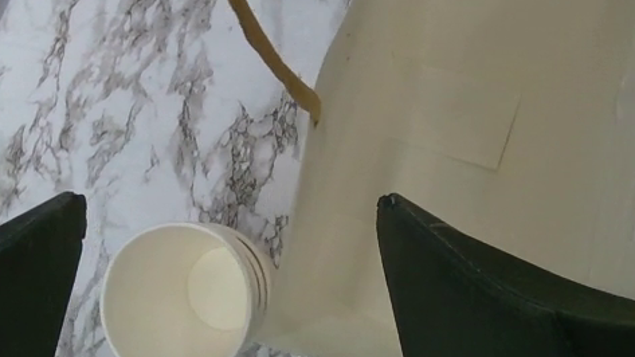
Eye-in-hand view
**Question:** Exercise: find the lateral displacement from the fingertips to the cup at column 184, row 297.
**Answer:** 4.3 centimetres to the left

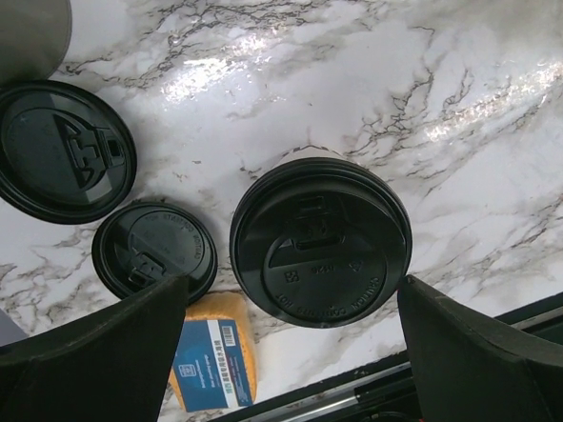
**Question:** Exercise: find the lateral displacement from the fingertips to the black lid at column 69, row 161.
**Answer:** 15.4 centimetres to the left

